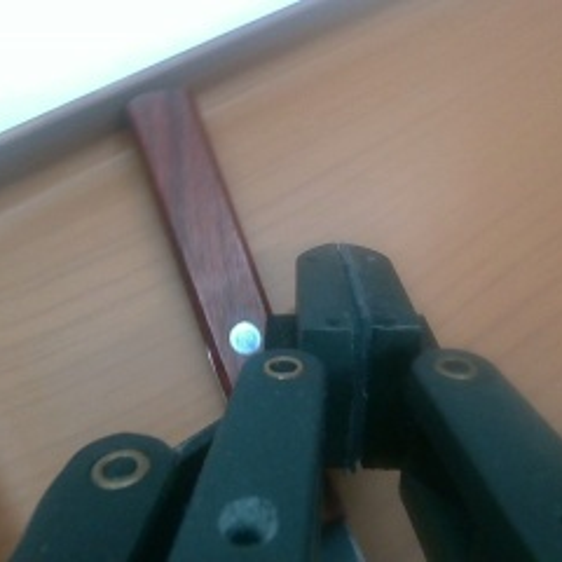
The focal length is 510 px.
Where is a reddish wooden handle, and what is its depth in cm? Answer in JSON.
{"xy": [228, 298], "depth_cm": 9.8}
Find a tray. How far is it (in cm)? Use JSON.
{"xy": [525, 144], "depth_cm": 14.3}
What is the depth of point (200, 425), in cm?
10.7
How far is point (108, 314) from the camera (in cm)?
11.1
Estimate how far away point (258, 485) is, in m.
0.05
